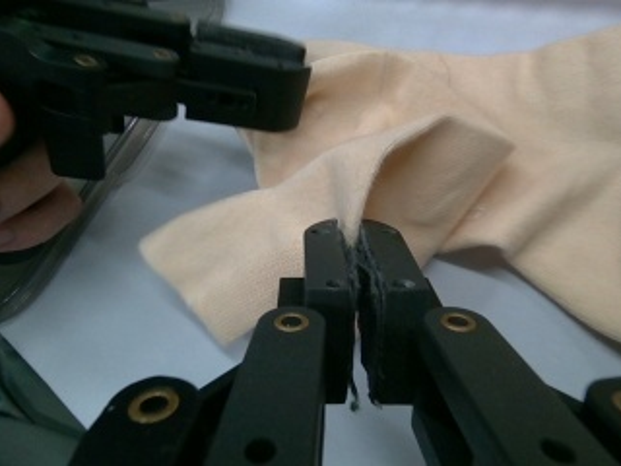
**Tell me how far it is between the spot at pixel (198, 105) and the spot at pixel (552, 92).
[A] 22 cm
[B] 32 cm
[C] 11 cm
[D] 16 cm**
[C] 11 cm

**So how far away from us is the spot at pixel (445, 280) in this picture?
[A] 22 cm
[B] 12 cm**
[B] 12 cm

**how far away is the spot at pixel (66, 88) from the camera in this shot
[A] 11 cm
[B] 24 cm
[C] 51 cm
[D] 110 cm**
[A] 11 cm

